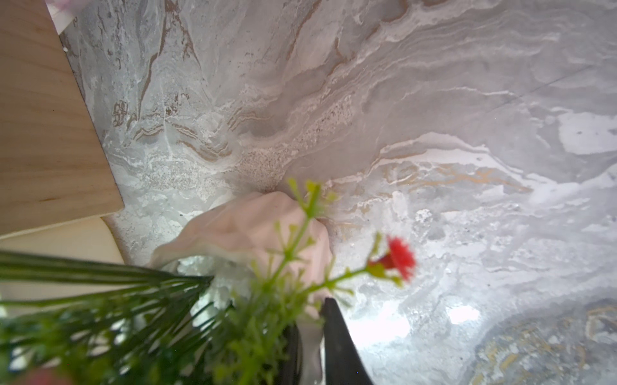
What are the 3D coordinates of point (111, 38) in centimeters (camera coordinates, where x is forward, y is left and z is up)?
(18.4, 16.8, 12.0)

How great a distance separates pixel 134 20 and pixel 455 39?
0.24 metres

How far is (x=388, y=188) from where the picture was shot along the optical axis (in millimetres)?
141

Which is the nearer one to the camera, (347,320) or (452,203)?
(452,203)

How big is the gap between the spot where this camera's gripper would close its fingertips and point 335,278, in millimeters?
61

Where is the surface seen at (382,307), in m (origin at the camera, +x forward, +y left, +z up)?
(0.151, -0.051, -0.078)

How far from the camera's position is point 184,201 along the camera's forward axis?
18.5cm

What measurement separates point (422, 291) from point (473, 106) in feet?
0.36

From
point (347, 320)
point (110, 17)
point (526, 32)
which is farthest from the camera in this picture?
point (110, 17)

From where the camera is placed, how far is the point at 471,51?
0.12 meters

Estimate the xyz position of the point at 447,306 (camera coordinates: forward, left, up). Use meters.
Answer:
(0.140, -0.090, -0.071)

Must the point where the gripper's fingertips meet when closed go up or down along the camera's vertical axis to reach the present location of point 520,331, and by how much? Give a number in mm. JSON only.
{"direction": "down", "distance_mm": 30}

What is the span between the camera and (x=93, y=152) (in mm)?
194

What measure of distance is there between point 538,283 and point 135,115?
0.31m

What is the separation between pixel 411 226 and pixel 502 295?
0.212 feet

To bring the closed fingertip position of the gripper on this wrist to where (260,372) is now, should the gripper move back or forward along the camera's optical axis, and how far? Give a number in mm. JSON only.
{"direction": "back", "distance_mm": 33}

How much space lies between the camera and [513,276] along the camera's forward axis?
12.8cm

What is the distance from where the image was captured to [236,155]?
16.7 cm

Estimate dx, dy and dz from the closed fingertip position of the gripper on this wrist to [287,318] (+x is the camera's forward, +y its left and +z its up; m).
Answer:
(-0.013, 0.009, 0.005)

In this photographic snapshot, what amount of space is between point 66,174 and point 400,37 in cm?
26.2

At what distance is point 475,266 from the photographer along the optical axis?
0.13m

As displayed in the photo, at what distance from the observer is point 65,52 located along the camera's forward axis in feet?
0.65

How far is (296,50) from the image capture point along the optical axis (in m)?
0.14

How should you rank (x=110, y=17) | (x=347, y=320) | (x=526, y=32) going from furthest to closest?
1. (x=110, y=17)
2. (x=347, y=320)
3. (x=526, y=32)

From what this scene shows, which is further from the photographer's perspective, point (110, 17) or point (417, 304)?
point (110, 17)
